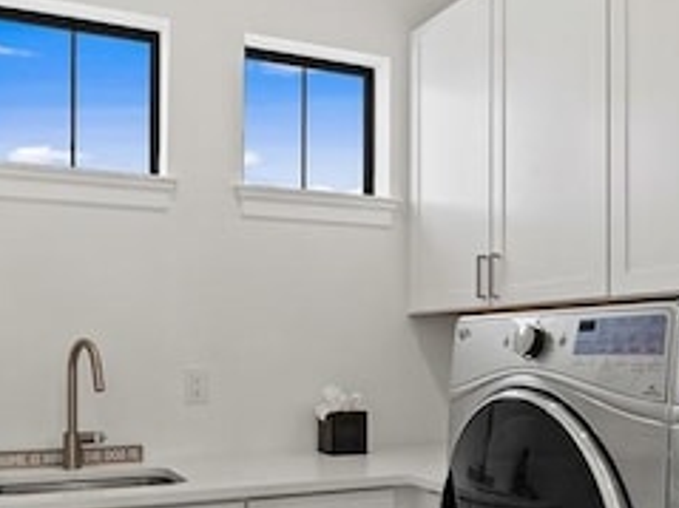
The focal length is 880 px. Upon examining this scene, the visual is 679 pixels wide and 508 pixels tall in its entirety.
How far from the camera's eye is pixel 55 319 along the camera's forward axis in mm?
2621

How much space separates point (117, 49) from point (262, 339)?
3.39 feet

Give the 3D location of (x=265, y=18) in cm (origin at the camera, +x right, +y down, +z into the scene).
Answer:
(-24, -77, 303)

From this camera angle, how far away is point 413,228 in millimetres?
3128

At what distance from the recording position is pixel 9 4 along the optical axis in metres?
2.72

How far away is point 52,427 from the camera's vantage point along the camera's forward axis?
2.58 metres

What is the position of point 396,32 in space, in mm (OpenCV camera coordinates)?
(206, -775, 3244)

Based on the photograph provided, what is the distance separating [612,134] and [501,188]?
18.8 inches

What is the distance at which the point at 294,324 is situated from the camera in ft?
9.68

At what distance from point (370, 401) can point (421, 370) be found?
236 millimetres

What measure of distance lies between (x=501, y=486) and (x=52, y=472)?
1.38m

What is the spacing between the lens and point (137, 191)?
2.76 metres

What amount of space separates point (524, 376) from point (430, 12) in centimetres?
197

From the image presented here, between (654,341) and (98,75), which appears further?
(98,75)

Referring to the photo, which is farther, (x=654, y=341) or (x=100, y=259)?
(x=100, y=259)

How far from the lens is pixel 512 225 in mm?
2550

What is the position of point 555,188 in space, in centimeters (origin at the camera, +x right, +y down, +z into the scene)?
(58, -17, 238)

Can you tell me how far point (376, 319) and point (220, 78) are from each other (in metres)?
0.96

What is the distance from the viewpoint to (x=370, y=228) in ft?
10.2

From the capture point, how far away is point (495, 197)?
8.66 feet
